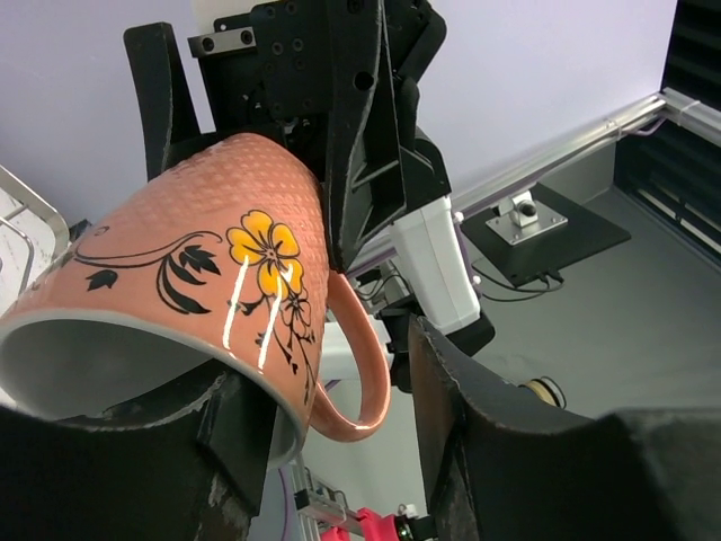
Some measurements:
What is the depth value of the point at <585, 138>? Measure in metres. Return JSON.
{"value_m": 0.81}
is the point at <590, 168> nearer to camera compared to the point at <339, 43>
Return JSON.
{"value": false}
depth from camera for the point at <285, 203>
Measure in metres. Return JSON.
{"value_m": 0.15}
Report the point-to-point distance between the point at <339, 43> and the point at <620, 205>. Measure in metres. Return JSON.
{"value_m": 3.87}
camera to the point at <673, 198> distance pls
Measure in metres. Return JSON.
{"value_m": 3.03}
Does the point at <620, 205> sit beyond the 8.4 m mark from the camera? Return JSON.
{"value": false}
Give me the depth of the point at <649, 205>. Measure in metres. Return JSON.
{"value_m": 3.28}
